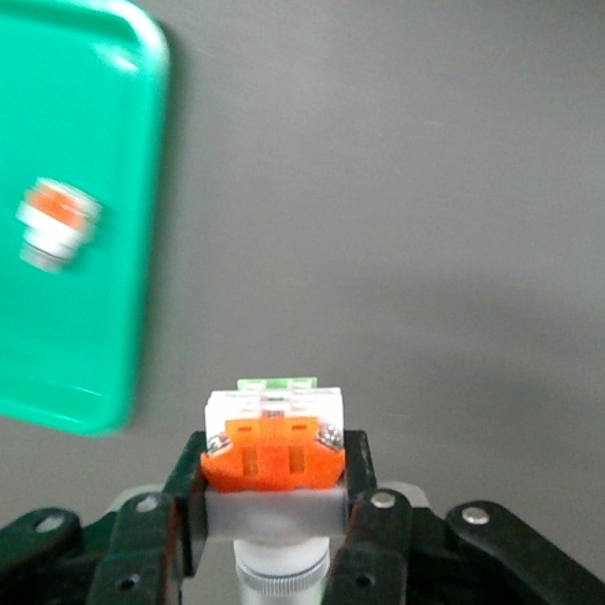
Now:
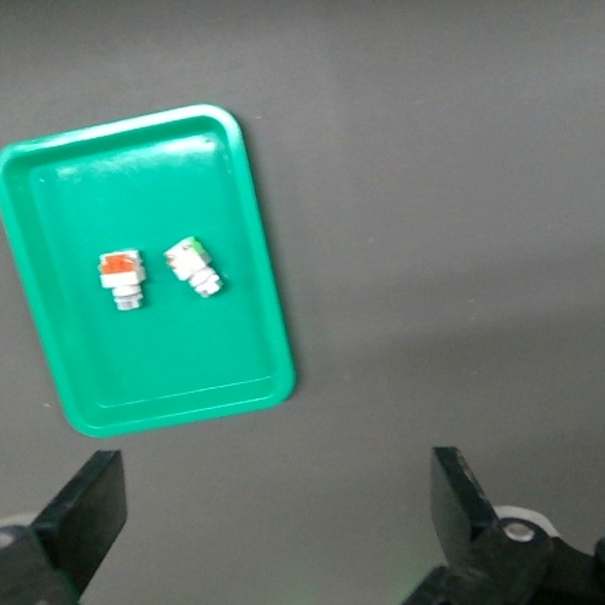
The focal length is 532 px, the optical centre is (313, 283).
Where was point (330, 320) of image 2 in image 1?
[201, 360]
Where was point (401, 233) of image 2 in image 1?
[335, 291]
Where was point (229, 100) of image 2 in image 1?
[170, 10]
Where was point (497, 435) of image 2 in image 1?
hidden
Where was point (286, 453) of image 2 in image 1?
[91, 489]
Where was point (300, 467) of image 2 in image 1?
[102, 512]
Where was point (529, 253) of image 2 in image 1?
[492, 391]
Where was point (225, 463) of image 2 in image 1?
[15, 467]
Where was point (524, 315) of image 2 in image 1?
[452, 464]
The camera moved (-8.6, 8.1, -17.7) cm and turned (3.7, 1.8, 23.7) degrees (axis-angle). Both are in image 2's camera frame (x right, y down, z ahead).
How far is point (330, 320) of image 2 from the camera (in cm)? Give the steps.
Same point in image 1: (201, 360)
Lens distortion: small
Corrected for the turn = (201, 360) rotated by (-3.7, -1.8, -23.7) degrees = (231, 438)
Shift in y = 438 - 320 = 118 px
Pixels from centre = 438 - 283 = 155 px
Depth = (focal length * move down - pixels from centre * move ahead) / shift = (532 * 8.1 - 155 * (-17.7)) / 118 = (4309.2 - (-2743.5)) / 118 = 7052.7 / 118 = 59.8 cm
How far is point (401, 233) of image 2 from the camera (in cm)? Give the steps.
Same point in image 1: (335, 291)
Lens distortion: small
Corrected for the turn = (335, 291) rotated by (-3.7, -1.8, -23.7) degrees = (327, 318)
Shift in y = 318 - 233 = 85 px
Pixels from centre = 318 - 283 = 35 px
Depth = (focal length * move down - pixels from centre * move ahead) / shift = (532 * 8.1 - 35 * (-17.7)) / 85 = (4309.2 - (-619.5)) / 85 = 4928.7 / 85 = 58.0 cm
